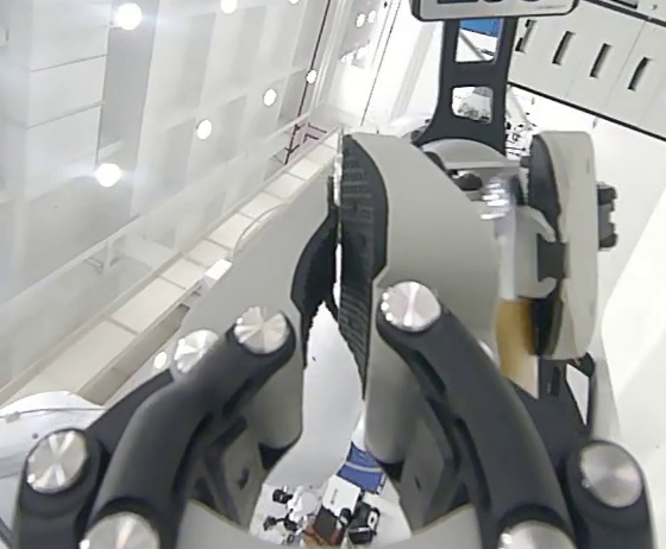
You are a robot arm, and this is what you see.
- Please report the distance between the lens and the spot at (x=37, y=321). I need it in cm. Round it.
- Maybe 442 cm.
- How far off is the spot at (x=479, y=226) from whoever took this picture (cm)? Round it.
- The depth is 10 cm.
- Which object has the greater depth, the spot at (x=456, y=423) or the spot at (x=586, y=86)?
- the spot at (x=586, y=86)
